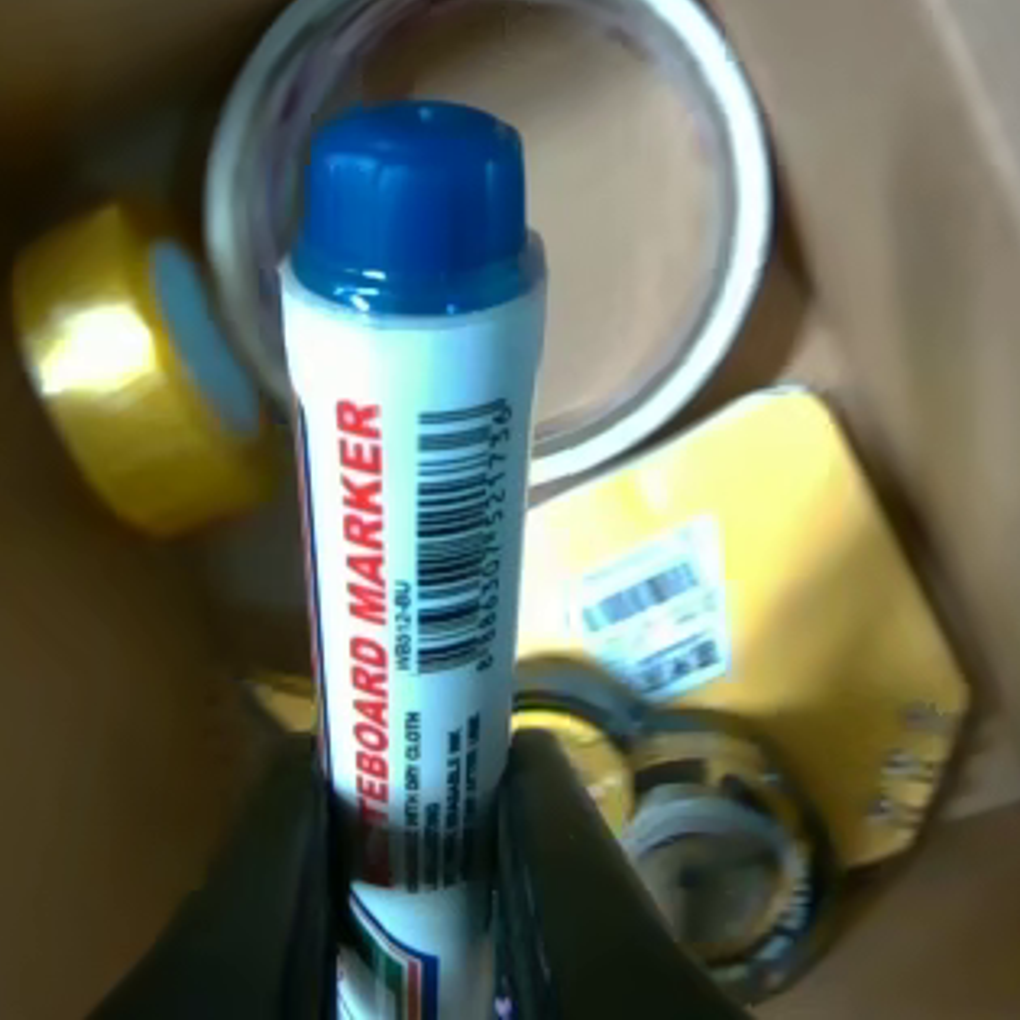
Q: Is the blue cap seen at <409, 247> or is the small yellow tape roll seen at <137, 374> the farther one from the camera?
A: the small yellow tape roll
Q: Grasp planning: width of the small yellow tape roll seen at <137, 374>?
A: about 3.0 cm
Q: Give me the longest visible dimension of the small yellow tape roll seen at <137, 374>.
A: about 5.1 cm
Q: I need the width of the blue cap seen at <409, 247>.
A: about 1.2 cm
